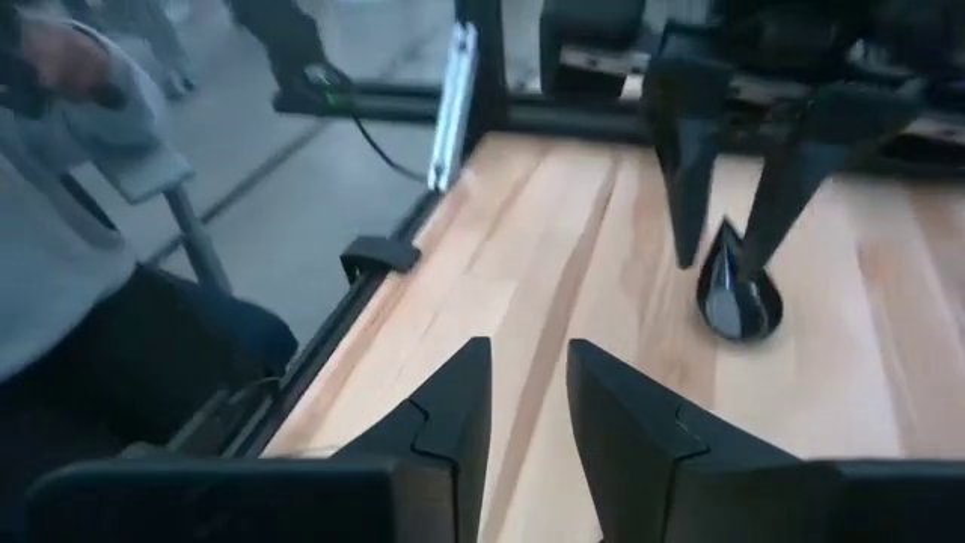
(1) After going 3.9 inches forward, am I still short of the teardrop plate located at (738, 299)?
Solution: yes
(2) The teardrop plate located at (738, 299) is to the right of the end effector, true?
Solution: yes
